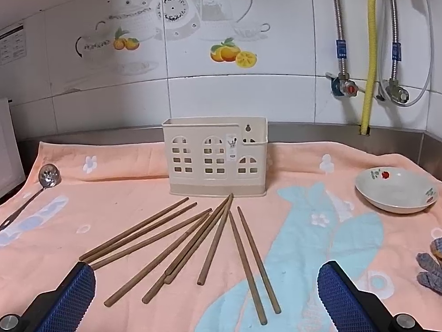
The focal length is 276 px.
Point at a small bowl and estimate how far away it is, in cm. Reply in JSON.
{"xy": [397, 189], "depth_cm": 47.7}
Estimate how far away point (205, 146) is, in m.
0.50
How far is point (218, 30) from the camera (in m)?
0.52
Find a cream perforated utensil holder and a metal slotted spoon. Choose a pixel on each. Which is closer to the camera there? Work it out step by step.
Cream perforated utensil holder: pixel (215, 157), depth ~ 50.2 cm
Metal slotted spoon: pixel (49, 175), depth ~ 63.3 cm
Depths: 50.2 < 63.3
Closer to the camera: cream perforated utensil holder
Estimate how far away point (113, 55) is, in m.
0.57
